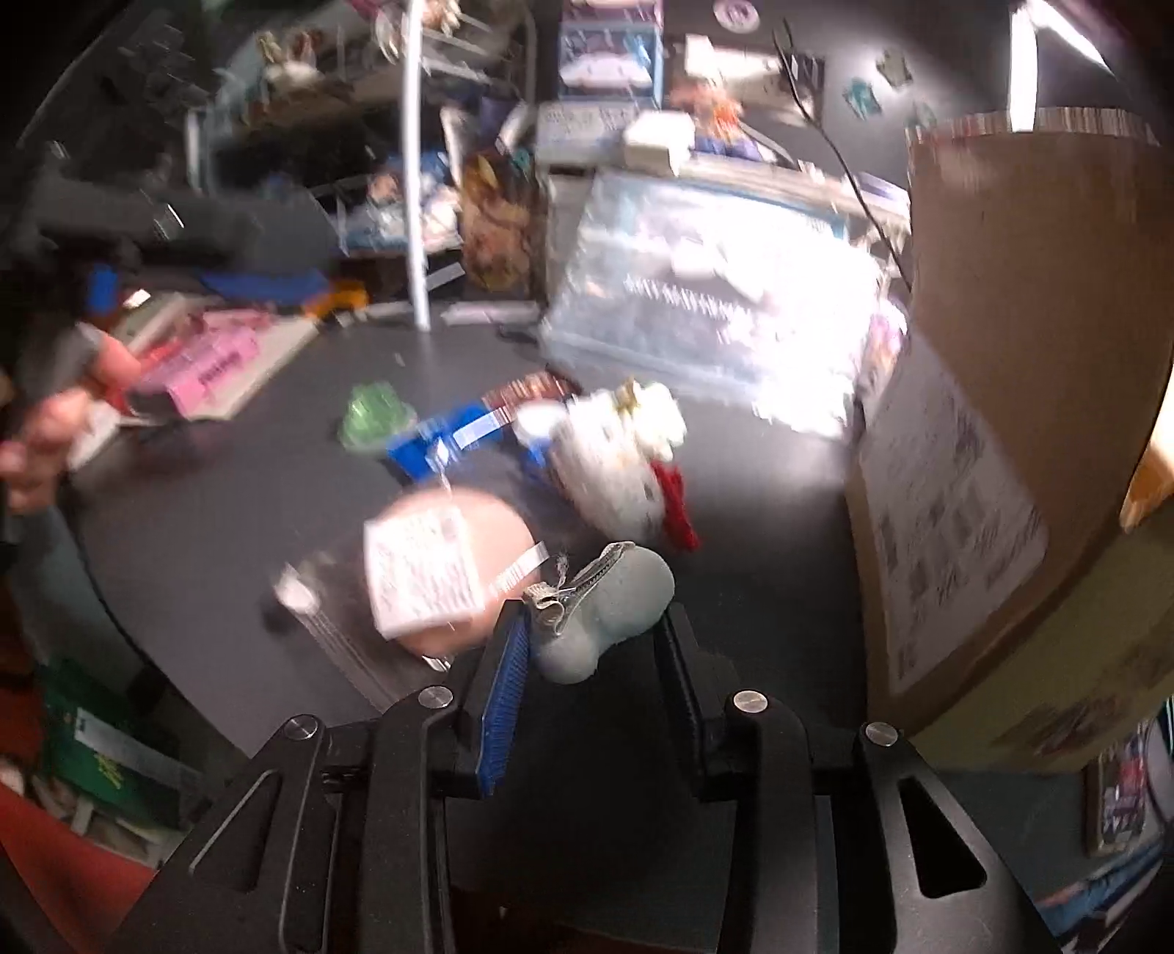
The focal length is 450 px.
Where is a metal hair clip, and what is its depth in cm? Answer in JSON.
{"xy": [602, 610], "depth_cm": 10.9}
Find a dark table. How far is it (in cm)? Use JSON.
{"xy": [221, 529], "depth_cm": 17.4}
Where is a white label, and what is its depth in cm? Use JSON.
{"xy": [441, 566], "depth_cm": 14.0}
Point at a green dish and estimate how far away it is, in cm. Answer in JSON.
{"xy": [375, 419], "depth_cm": 23.6}
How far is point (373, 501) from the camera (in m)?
0.19
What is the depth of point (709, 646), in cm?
14.8
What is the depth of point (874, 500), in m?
0.17
